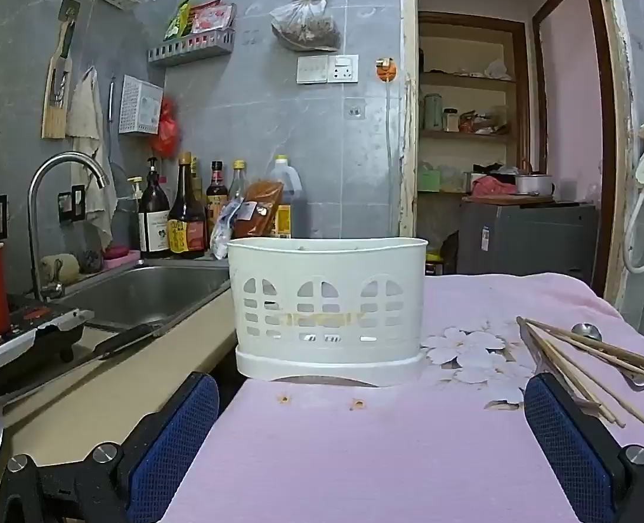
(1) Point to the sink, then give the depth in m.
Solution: (147, 286), 0.810 m
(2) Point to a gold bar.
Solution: Gold bar not found
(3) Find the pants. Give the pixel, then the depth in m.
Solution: Pants not visible
